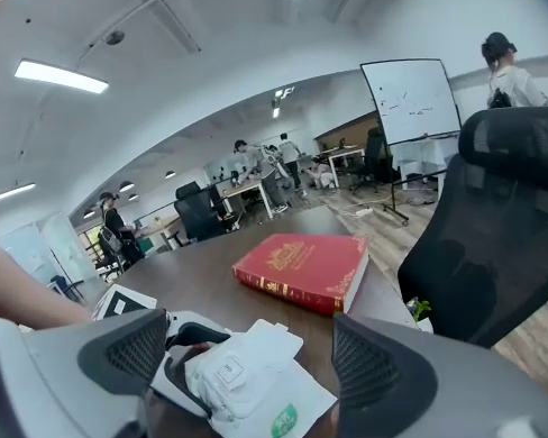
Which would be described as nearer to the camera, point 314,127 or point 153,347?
point 153,347

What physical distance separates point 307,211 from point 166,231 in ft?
7.221

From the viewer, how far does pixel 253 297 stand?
0.355 m

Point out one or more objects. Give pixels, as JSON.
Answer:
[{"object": "pack", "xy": [249, 390]}]

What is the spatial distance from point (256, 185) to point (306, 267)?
2.964 meters

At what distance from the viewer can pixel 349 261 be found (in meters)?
0.295

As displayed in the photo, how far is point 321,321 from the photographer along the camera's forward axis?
0.818 feet

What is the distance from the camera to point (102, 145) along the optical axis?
244.1 cm

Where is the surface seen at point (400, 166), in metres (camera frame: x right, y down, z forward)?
(2.162, -0.899, 2.584)

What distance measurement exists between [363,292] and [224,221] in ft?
7.736

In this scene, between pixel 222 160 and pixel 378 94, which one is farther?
pixel 222 160

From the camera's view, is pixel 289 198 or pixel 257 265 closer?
pixel 257 265

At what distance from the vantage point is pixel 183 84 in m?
2.360

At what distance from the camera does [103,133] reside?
2355 millimetres

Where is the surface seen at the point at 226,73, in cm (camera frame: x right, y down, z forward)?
(-72.6, -253.4, 237.9)

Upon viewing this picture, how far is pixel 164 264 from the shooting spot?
716mm

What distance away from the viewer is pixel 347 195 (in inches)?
128.86

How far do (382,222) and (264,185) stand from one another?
2.343m
